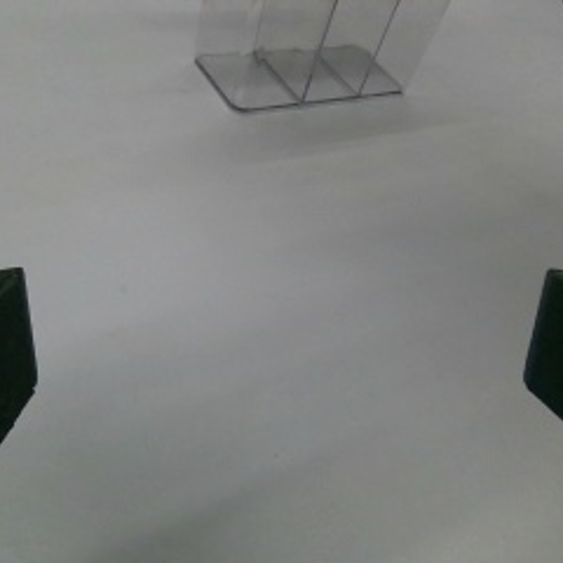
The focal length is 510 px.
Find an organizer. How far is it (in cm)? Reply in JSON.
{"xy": [292, 52], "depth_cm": 26.2}
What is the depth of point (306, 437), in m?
0.167
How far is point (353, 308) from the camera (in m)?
0.206
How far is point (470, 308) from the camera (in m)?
0.220
